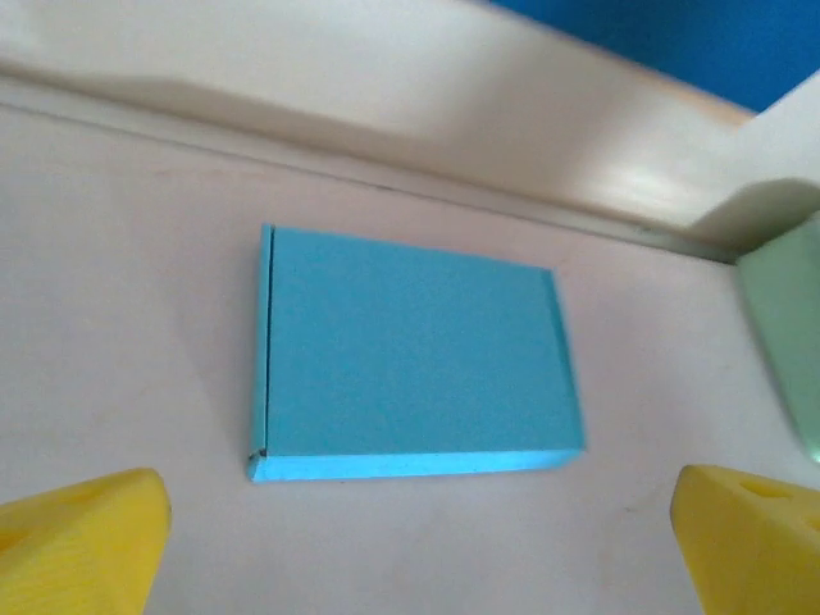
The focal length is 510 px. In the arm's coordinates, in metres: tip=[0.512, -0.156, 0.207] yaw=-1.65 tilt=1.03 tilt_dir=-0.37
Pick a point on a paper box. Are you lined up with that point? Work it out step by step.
Paper box: at (418, 352)
Where the gripper would land if lowered straight down: (254, 551)
Gap right in the image ~ 0.073 m
Gap up in the image ~ 0.104 m
Image right, in the arm's axes = (cos(yaw), sin(yaw)) = (cos(-1.65), sin(-1.65)) = (-0.079, -0.997)
Image up, in the arm's axes = (-sin(yaw), cos(yaw)) = (0.997, -0.079)
Move = gap right * image right + gap up * image up = 0.073 * (-0.079, -0.997) + 0.104 * (0.997, -0.079) = (0.098, -0.081) m
Goal = tip + move = (0.512, -0.156) + (0.098, -0.081) = (0.610, -0.237) m
Distance to move = sqrt(0.098**2 + (-0.081)**2) = 0.127 m
Lined up (within 0.02 m)? 0.127 >= 0.02, so no
